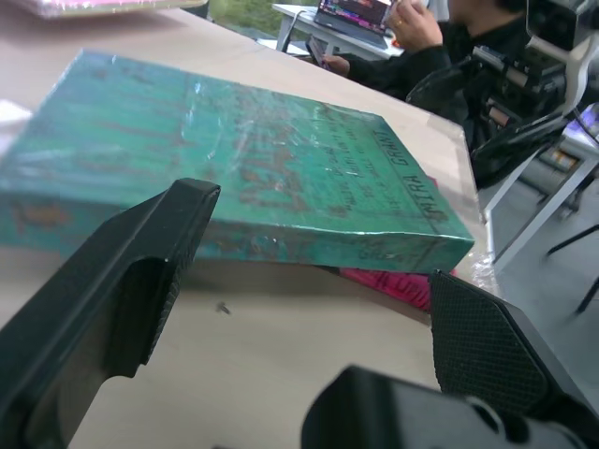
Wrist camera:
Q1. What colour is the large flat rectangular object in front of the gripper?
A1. It is green, with a slightly bluish tint.

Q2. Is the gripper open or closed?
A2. The gripper is open.

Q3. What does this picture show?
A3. A robot gripper faces a green, plastic-wrapped, book-like object on a pale table, with a person and a laptop in the background.

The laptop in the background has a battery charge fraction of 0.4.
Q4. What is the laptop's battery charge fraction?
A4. 0.4

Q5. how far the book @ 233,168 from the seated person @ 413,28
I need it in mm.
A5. 899 mm.

